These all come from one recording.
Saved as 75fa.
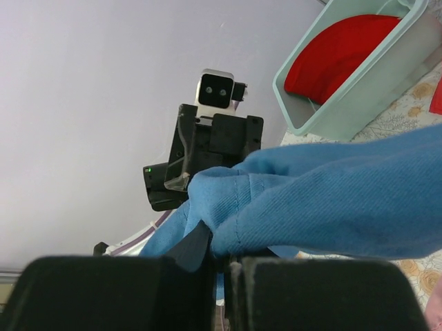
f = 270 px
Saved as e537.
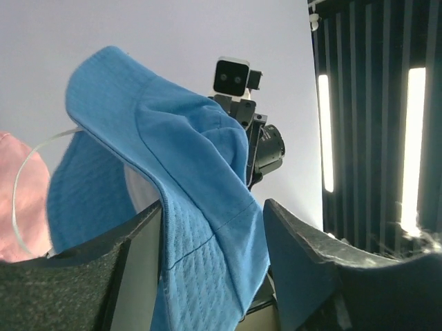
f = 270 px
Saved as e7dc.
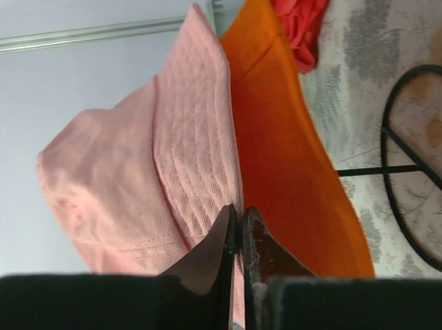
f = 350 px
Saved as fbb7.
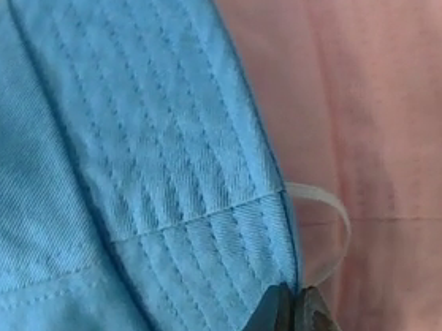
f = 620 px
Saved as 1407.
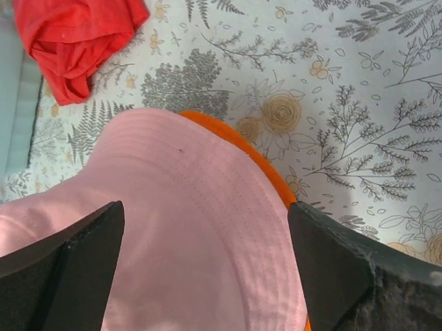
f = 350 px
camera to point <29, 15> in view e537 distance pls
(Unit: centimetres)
62.7 centimetres
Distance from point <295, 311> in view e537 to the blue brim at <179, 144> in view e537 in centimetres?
10.9 centimetres
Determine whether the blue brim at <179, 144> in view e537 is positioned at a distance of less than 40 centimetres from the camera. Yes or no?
yes
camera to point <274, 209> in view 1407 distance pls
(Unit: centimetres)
21.5 centimetres
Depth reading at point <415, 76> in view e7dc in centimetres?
24.3 centimetres
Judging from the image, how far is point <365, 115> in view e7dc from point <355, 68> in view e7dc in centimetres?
5.1 centimetres
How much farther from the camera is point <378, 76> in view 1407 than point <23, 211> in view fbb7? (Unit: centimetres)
12.5 centimetres
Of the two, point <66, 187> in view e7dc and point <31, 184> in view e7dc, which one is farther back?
point <31, 184> in view e7dc
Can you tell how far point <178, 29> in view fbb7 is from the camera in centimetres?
15.0 centimetres
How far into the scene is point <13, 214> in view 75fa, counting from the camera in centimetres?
73.2 centimetres
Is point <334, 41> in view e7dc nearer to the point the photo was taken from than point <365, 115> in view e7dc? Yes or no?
no
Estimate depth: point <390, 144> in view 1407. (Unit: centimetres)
28.3 centimetres
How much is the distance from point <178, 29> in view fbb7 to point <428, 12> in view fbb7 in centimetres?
6.3 centimetres
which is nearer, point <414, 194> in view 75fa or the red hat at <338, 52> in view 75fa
point <414, 194> in view 75fa
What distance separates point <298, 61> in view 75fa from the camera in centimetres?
62.2 centimetres
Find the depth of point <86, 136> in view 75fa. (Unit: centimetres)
71.0 centimetres
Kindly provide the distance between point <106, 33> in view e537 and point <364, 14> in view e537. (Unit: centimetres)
200.2 centimetres
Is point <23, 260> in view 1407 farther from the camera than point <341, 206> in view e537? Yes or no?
no
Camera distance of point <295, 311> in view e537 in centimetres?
8.5 centimetres
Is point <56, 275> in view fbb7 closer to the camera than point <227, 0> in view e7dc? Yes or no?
yes
